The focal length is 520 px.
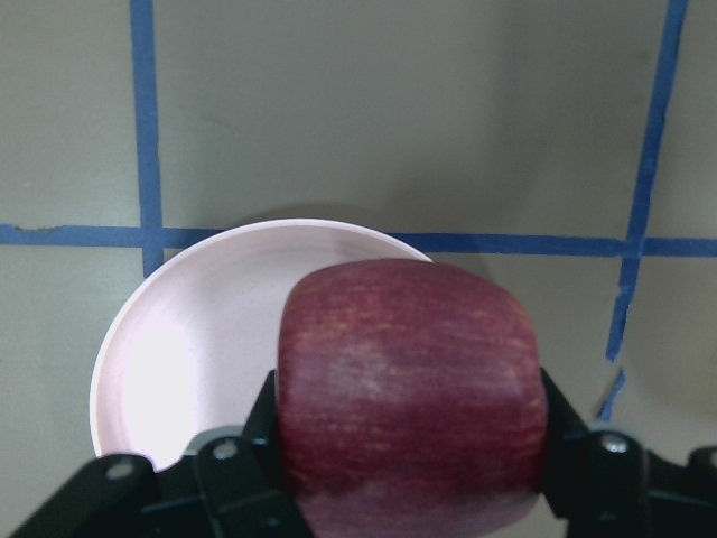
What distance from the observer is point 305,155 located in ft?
0.809

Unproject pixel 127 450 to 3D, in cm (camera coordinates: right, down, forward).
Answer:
(-11.8, 9.0, 25.8)

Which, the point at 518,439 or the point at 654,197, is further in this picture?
the point at 654,197

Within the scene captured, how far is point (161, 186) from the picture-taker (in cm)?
24.5

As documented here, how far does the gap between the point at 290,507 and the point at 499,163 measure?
0.208 m

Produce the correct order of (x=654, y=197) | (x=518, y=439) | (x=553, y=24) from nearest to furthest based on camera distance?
(x=518, y=439)
(x=553, y=24)
(x=654, y=197)

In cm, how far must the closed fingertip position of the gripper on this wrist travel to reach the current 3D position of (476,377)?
4.8

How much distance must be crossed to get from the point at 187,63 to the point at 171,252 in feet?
0.287

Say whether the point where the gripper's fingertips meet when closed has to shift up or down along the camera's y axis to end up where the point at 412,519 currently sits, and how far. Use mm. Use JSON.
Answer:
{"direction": "down", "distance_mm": 17}

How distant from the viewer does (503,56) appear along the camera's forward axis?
24.2 cm

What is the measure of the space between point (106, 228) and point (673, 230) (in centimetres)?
28.1

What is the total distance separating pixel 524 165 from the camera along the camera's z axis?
25.5 cm

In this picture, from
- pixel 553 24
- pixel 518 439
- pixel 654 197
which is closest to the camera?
pixel 518 439

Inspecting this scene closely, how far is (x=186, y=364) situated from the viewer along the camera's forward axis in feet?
0.855

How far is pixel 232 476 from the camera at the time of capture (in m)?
0.097

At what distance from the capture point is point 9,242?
0.247 metres

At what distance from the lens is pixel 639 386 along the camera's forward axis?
28.9cm

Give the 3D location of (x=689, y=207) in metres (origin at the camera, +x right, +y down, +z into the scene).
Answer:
(0.164, -0.030, 0.266)

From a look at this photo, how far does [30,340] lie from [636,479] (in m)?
0.272

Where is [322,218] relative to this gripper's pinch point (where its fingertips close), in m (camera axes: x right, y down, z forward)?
(-0.034, -0.062, 0.095)

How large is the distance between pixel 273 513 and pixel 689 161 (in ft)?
0.875

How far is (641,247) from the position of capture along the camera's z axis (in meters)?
0.269

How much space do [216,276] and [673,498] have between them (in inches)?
7.87

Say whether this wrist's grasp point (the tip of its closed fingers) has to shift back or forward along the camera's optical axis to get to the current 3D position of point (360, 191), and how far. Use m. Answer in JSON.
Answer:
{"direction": "forward", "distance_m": 0.093}

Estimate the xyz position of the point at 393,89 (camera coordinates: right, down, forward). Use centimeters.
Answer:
(1.2, -8.2, 24.2)

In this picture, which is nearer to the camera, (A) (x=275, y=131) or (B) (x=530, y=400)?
(B) (x=530, y=400)

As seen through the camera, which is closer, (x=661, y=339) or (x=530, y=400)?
(x=530, y=400)
